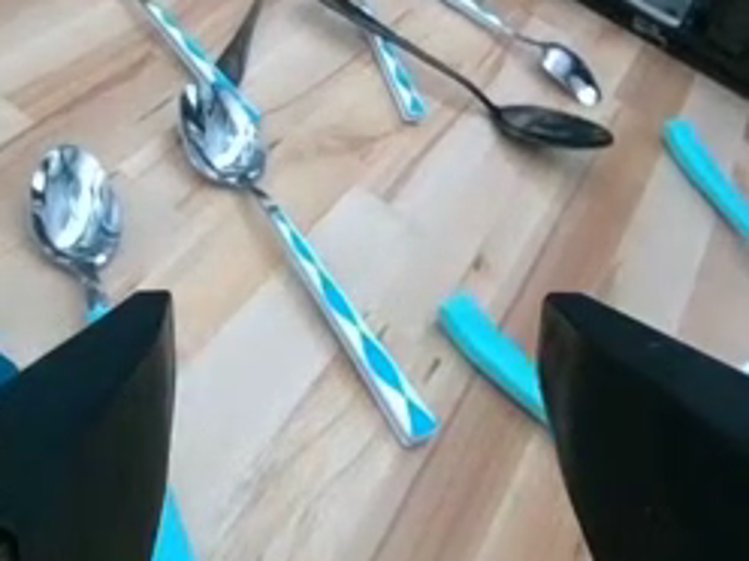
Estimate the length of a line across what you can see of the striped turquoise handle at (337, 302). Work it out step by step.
Actual size ≈ 12.8 cm
Endpoints: (274, 200), (424, 441)
Size in the image = √((424 - 274)² + (441 - 200)²) = 284 px
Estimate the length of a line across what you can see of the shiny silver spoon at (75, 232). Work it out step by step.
Actual size ≈ 3.6 cm
Endpoints: (34, 232), (122, 232)
Size in the image = 122 - 34 = 88 px
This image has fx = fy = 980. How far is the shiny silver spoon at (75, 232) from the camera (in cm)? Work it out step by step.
Distance = focal length × actual size / size in the image = 980 × 3.6 / 88 = 40.1 cm
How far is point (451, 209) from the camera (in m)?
0.507
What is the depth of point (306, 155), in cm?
50.4
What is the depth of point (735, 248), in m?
0.560
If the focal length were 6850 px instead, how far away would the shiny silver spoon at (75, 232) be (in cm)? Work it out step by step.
Distance = focal length × actual size / size in the image = 6850 × 3.6 / 88 = 280.2 cm
